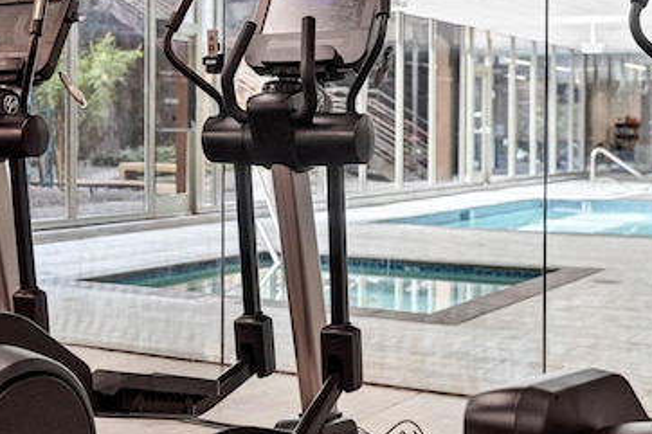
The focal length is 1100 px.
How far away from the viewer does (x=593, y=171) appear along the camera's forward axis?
4924mm

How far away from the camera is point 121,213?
601 cm

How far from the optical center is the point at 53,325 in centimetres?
571

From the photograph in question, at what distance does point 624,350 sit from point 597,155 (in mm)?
849

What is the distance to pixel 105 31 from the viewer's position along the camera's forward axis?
591cm

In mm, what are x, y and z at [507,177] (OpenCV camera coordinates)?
(814, -181, 5060)

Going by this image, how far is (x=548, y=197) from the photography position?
466cm

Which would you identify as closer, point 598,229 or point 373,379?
point 373,379

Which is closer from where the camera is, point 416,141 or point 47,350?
point 47,350

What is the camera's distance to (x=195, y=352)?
5266 millimetres

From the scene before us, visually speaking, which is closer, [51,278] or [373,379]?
[373,379]

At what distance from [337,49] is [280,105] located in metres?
0.24

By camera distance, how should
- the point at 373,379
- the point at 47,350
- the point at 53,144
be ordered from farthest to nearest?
the point at 53,144 → the point at 373,379 → the point at 47,350

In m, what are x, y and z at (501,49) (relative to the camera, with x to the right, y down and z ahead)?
(0.78, -0.75, 4.99)

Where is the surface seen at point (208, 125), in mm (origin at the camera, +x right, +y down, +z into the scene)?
(-368, -286, 3414)

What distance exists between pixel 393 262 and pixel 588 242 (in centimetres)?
113

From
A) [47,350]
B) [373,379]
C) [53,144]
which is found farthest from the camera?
[53,144]

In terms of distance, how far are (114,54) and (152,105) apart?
0.38 metres

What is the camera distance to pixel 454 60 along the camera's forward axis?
5318mm

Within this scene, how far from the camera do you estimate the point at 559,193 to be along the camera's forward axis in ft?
15.3

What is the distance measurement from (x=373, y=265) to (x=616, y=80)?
1.41 metres

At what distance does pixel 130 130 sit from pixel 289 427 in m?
2.72

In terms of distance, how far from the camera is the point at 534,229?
4.98 meters
